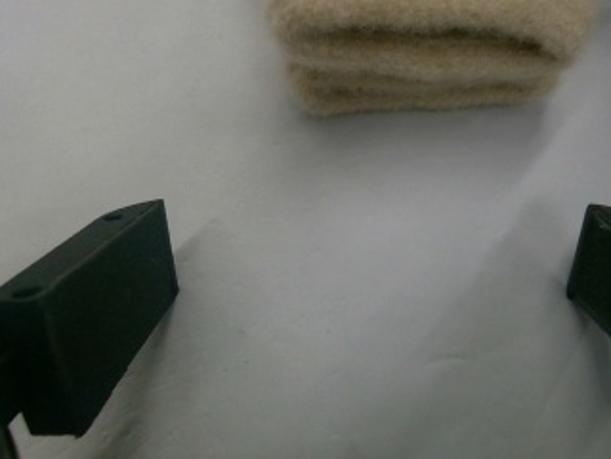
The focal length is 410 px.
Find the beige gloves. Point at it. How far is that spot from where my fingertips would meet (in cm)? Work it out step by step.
Where the fingertips would meet: at (383, 253), depth ≈ 11.2 cm
Beige gloves: at (428, 52), depth ≈ 9.3 cm
Forward = object depth − fingertip depth = 9.3 − 11.2 = -1.9 cm
Right of the fingertips ≈ 0.8 cm
Down from the fingertips ≈ -4.6 cm
Straight-line distance = √(forward² + right² + down²) = √((-1.9)² + 0.8² + (-4.6)²) = 5.0 cm
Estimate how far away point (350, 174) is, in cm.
10.9
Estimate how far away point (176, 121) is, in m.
0.114
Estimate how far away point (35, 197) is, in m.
0.103
